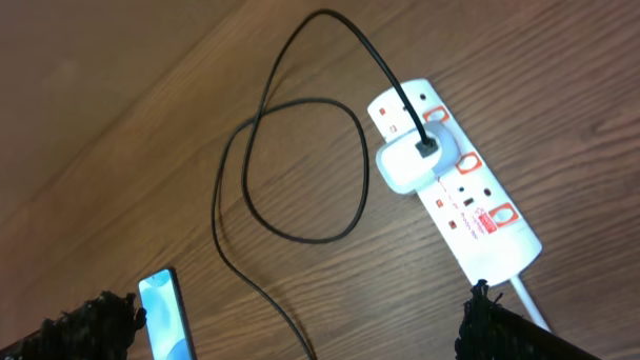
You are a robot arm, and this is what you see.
Q: Is the white adaptor seen at (x=494, y=242) to the gripper's left or to its right? Answer in a sentence.
A: To bring the tool in line with the white adaptor seen at (x=494, y=242), nudge it right.
Q: Compute the depth of the white adaptor seen at (x=494, y=242) in camera coordinates. No need to be exact. Answer in a sentence.
A: From the lens, the white adaptor seen at (x=494, y=242) is about 0.29 m away.
